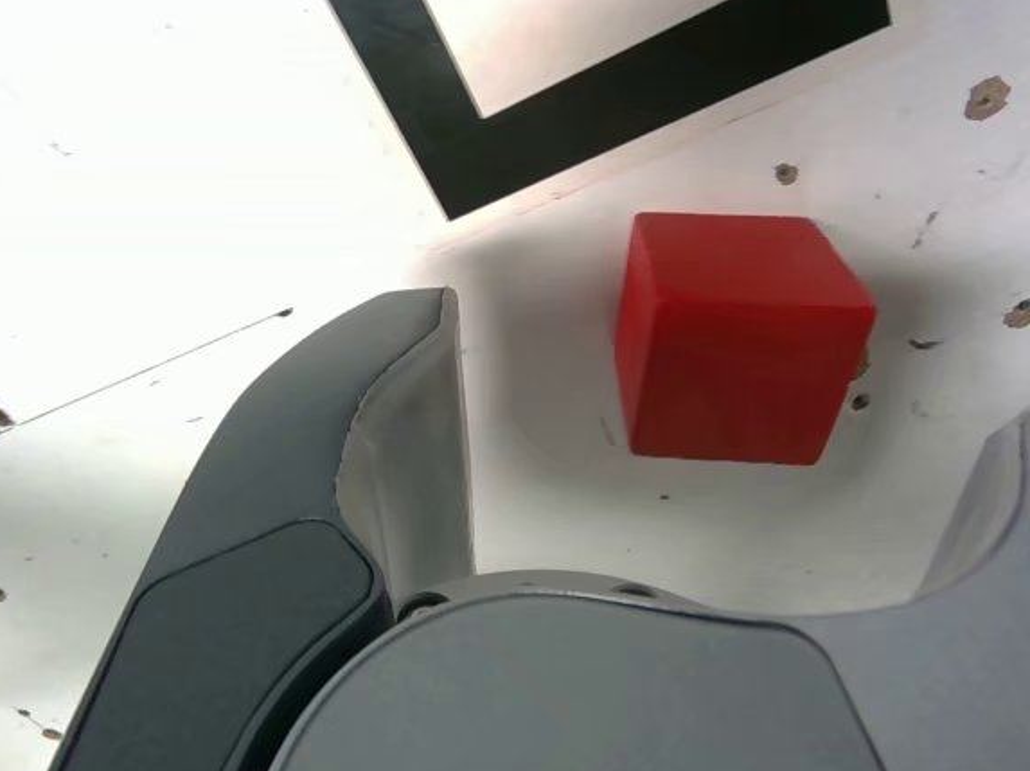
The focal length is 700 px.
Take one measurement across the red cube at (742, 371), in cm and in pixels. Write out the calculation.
Real size ≈ 5.4 cm
Edge pixels: (738, 460), (751, 216)
Size in pixels = √((751 - 738)² + (460 - 216)²) = 244 px
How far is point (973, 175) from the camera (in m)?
0.149
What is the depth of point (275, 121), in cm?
15.9
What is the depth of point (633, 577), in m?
0.236
